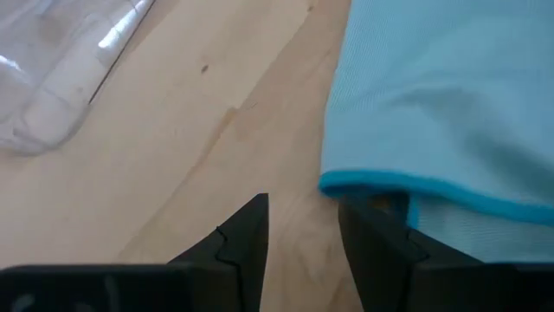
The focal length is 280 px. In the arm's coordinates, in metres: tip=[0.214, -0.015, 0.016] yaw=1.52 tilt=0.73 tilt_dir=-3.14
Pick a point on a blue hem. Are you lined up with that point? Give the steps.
Blue hem: pixel (344, 182)
Where the gripper would land, going straight down: (302, 222)
Gap right in the image ~ 0.021 m
Gap up in the image ~ 0.017 m
Image right, in the arm's axes = (cos(yaw), sin(yaw)) = (cos(1.52), sin(1.52)) = (0.051, 0.999)
Image up, in the arm's axes = (-sin(yaw), cos(yaw)) = (-0.999, 0.051)
Move = gap right * image right + gap up * image up = 0.021 * (0.051, 0.999) + 0.017 * (-0.999, 0.051) = (-0.016, 0.022) m
New position = tip + move = (0.214, -0.015) + (-0.016, 0.022) = (0.198, 0.007) m
Length of the move = sqrt((-0.016)**2 + 0.022**2) = 0.027 m
Lined up (within 0.02 m)? 0.027 >= 0.02, so no
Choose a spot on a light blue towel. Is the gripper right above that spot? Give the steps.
Light blue towel: pixel (439, 115)
Where the gripper would land, going straight down: (302, 222)
Gap right in the image ~ 0.073 m
Gap up in the image ~ 0.053 m
Image right, in the arm's axes = (cos(yaw), sin(yaw)) = (cos(1.52), sin(1.52)) = (0.051, 0.999)
Image up, in the arm's axes = (-sin(yaw), cos(yaw)) = (-0.999, 0.051)
Move = gap right * image right + gap up * image up = 0.073 * (0.051, 0.999) + 0.053 * (-0.999, 0.051) = (-0.049, 0.076) m
New position = tip + move = (0.214, -0.015) + (-0.049, 0.076) = (0.165, 0.061) m
Length of the move = sqrt((-0.049)**2 + 0.076**2) = 0.090 m
Lined up (within 0.02 m)? 0.090 >= 0.02, so no
